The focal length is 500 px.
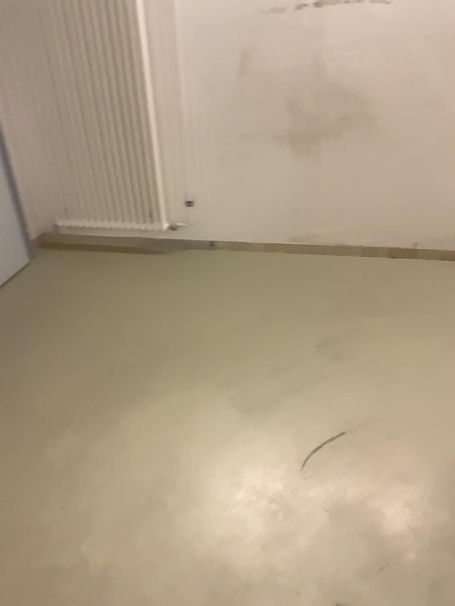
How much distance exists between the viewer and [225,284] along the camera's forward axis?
2.87 m

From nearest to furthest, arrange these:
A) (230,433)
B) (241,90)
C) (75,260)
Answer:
(230,433), (241,90), (75,260)

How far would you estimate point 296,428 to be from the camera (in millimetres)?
1939

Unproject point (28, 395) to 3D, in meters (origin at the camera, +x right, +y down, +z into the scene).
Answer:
(-0.84, 0.42, 2.14)

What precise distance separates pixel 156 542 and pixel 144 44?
2.35m

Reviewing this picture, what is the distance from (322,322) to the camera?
2.53 m

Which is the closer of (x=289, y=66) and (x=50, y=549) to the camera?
(x=50, y=549)

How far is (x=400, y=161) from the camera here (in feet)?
8.99

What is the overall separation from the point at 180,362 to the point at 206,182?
120cm

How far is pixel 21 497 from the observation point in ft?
5.62

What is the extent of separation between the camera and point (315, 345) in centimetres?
237

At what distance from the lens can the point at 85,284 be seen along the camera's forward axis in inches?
115

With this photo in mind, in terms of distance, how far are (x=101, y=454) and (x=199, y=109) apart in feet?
6.17

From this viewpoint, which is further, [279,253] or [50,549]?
[279,253]

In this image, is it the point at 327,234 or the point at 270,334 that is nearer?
the point at 270,334

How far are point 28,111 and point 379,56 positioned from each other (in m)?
1.92

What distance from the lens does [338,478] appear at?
1.74 metres

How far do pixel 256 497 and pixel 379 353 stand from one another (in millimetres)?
953

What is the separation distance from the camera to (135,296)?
279 centimetres

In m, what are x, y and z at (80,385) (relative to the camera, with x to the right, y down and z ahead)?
(-0.63, 0.39, 2.18)

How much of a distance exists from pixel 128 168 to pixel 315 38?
48.7 inches

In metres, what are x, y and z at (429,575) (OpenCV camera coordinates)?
(0.58, 0.80, 1.44)

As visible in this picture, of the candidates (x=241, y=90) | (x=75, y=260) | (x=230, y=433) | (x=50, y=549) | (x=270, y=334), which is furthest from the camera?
(x=75, y=260)
